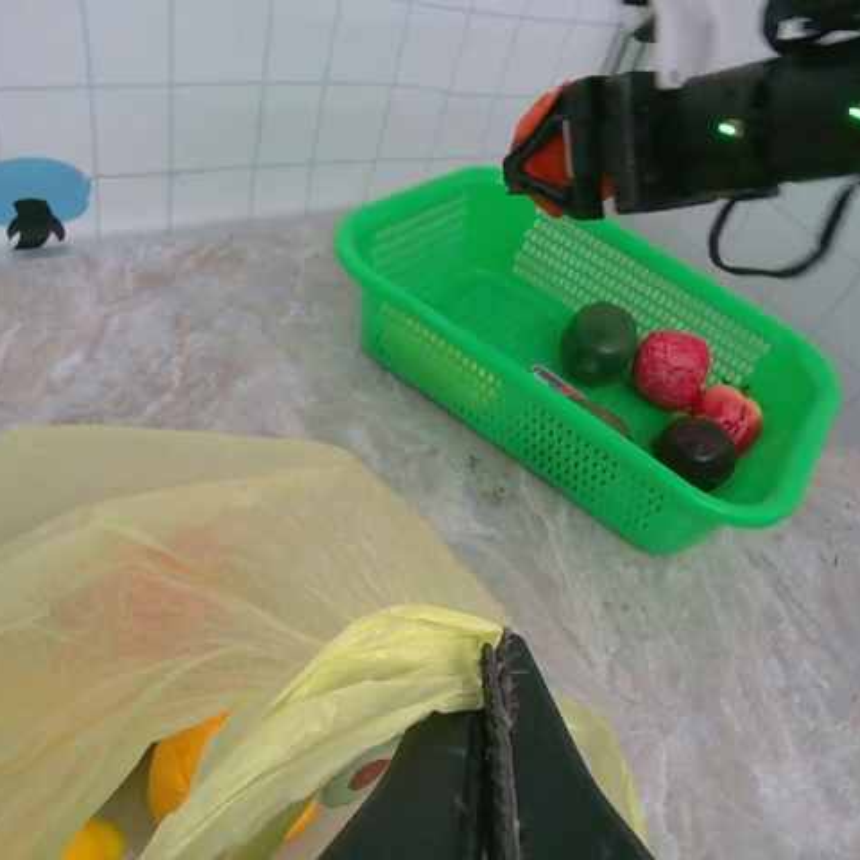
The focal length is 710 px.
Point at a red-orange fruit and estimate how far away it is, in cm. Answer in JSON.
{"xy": [545, 153], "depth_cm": 39.0}
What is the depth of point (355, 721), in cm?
8.6
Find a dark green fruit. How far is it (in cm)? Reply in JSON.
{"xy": [597, 341], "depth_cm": 58.5}
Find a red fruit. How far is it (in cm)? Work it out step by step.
Position in the image: (674, 368)
Edge pixels: (657, 406), (683, 333)
Apparent size = √((683 - 657)² + (406 - 333)²) = 77 px
Real size ≈ 6.5 cm
Distance from the camera = focal length · real size / apparent size = 710 · 6.5 / 77 = 59.9 cm
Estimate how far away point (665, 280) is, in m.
0.626
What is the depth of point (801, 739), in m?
0.438
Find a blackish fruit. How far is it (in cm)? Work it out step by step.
Position in the image: (694, 448)
Edge pixels: (671, 423), (727, 479)
Apparent size = √((727 - 671)² + (479 - 423)²) = 79 px
Real size ≈ 5.8 cm
Distance from the camera = focal length · real size / apparent size = 710 · 5.8 / 79 = 52.1 cm
